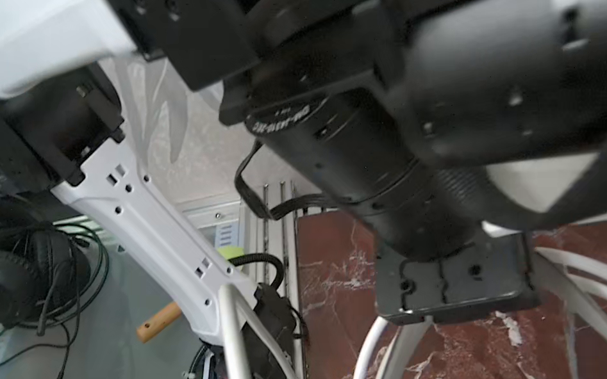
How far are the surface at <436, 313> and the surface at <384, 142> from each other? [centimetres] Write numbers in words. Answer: Nine centimetres.
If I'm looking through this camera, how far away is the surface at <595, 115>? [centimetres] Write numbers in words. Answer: Ten centimetres.
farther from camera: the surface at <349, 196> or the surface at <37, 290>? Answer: The surface at <37, 290>.
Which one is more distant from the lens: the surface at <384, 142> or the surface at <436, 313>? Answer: The surface at <436, 313>.
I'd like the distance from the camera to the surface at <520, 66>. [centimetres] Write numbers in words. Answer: Ten centimetres.
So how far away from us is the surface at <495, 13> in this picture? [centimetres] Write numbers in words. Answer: Ten centimetres.
